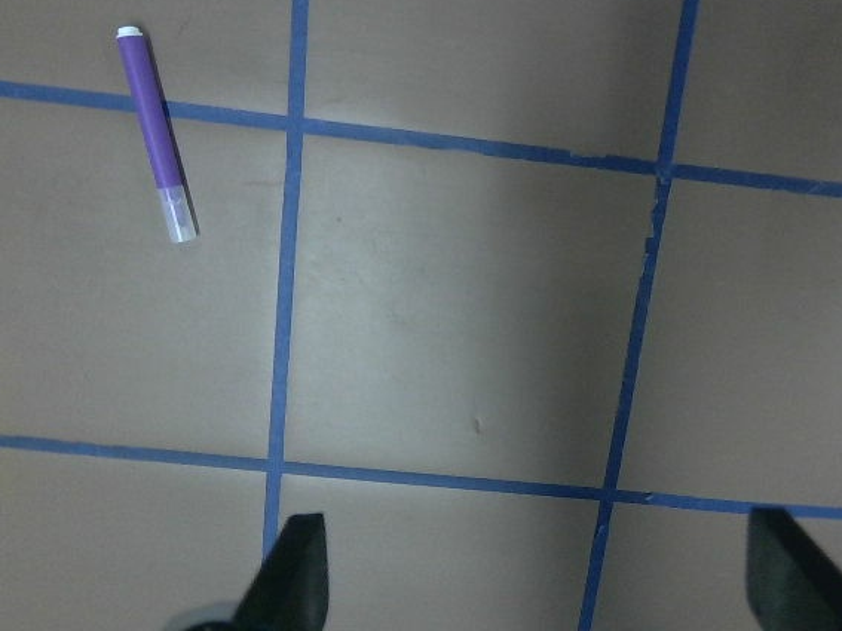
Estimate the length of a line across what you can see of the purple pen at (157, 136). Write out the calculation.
Actual size ≈ 13.3 cm
Edge pixels: (128, 27), (185, 240)
Size in pixels = sqrt((185 - 128)^2 + (240 - 27)^2) = 220 px
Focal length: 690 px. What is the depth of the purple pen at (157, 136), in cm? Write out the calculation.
Depth = focal length * actual size / size in pixels = 690 * 13.3 / 220 = 41.7 cm
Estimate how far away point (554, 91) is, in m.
0.440
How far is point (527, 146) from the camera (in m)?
0.447
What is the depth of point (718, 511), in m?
0.517
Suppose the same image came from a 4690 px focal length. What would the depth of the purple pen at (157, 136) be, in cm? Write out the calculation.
Depth = focal length * actual size / size in pixels = 4690 * 13.3 / 220 = 283.5 cm
